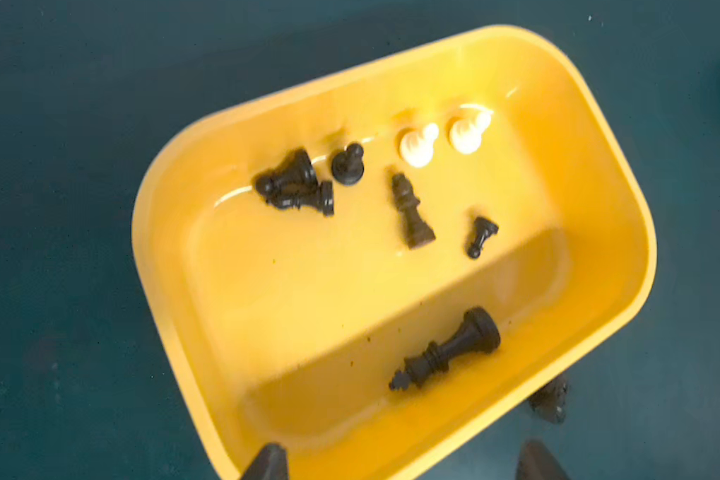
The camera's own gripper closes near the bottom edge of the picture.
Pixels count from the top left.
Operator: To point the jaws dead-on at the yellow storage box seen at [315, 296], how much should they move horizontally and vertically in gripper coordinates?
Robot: Left: 46mm; down: 66mm.
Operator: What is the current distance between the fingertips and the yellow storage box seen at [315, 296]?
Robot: 168mm.
